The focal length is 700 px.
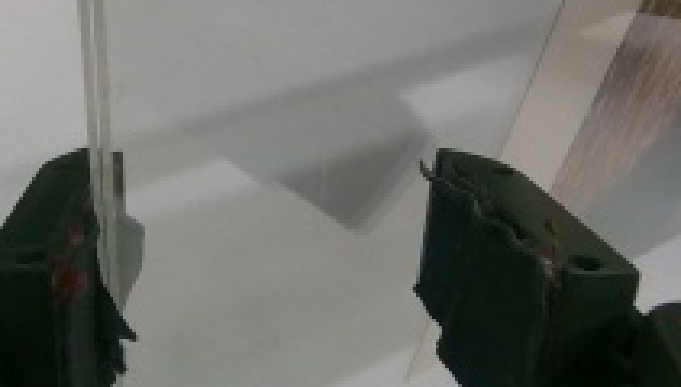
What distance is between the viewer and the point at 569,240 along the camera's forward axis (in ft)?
0.275

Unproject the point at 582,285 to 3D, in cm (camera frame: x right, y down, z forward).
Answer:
(2.4, 0.9, 7.8)

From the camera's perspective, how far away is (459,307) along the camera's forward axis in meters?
0.097

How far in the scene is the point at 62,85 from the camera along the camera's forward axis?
0.274 metres

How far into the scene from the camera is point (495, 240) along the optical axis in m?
0.088

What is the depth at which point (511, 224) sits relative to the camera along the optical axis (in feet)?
0.289

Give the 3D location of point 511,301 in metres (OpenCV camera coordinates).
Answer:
(0.019, 0.012, 0.085)

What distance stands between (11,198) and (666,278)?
250 millimetres

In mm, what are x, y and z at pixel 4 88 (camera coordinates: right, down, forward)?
(-135, -42, 263)

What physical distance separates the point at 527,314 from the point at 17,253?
56mm

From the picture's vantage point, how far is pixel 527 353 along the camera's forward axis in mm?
82

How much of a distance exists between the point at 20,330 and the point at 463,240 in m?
0.056

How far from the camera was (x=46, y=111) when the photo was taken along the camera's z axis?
262 millimetres

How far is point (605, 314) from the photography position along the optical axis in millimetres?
80

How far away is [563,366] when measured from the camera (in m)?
0.081
